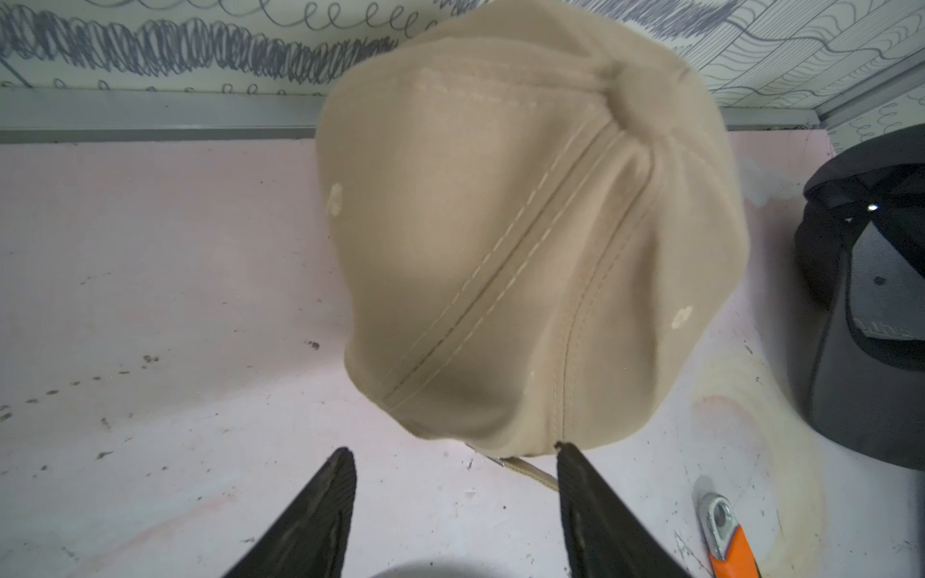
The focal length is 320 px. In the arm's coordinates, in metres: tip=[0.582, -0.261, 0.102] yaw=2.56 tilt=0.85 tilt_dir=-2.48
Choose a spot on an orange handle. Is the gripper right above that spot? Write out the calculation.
Orange handle: at (737, 557)
Where the gripper would land: (405, 437)
Gap right in the image ~ 0.206 m
Gap up in the image ~ -0.070 m
Image right, in the arm's axes = (cos(yaw), sin(yaw)) = (cos(2.56), sin(2.56)) = (-0.836, 0.549)
Image up, in the arm's axes = (-sin(yaw), cos(yaw)) = (-0.549, -0.836)
Move = gap right * image right + gap up * image up = 0.206 * (-0.836, 0.549) + (-0.070) * (-0.549, -0.836) = (-0.134, 0.172) m
New position = tip + move = (0.582, -0.261) + (-0.134, 0.172) = (0.448, -0.089) m
Distance to move = sqrt((-0.134)**2 + 0.172**2) = 0.218 m
Lined up (within 0.02 m)? 0.218 >= 0.02, so no
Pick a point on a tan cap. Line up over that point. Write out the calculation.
Tan cap: at (531, 183)
Where the gripper would land: (405, 437)
Gap right in the image ~ 0.002 m
Gap up in the image ~ 0.062 m
Image right, in the arm's axes = (cos(yaw), sin(yaw)) = (cos(2.56), sin(2.56)) = (-0.836, 0.549)
Image up, in the arm's axes = (-sin(yaw), cos(yaw)) = (-0.549, -0.836)
Move = gap right * image right + gap up * image up = 0.002 * (-0.836, 0.549) + 0.062 * (-0.549, -0.836) = (-0.036, -0.051) m
New position = tip + move = (0.582, -0.261) + (-0.036, -0.051) = (0.546, -0.312) m
Distance to move = sqrt((-0.036)**2 + (-0.051)**2) = 0.062 m
Lined up already (within 0.02 m)? 0.062 >= 0.02, so no
